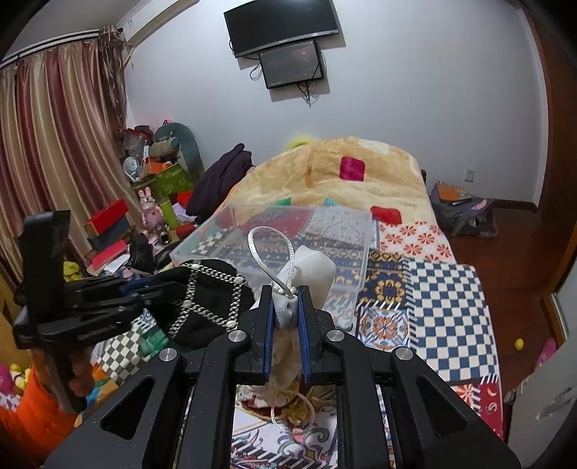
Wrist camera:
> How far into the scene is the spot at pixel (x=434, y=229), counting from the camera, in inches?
17in, roughly.
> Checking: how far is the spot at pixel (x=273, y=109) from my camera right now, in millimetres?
The spot at pixel (x=273, y=109) sits about 1398mm away.
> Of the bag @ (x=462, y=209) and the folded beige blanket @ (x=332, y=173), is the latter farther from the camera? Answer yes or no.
no
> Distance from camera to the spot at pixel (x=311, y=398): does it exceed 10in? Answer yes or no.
no
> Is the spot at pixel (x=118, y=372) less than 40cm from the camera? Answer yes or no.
yes
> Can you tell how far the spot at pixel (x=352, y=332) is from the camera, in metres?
That's 0.23m.
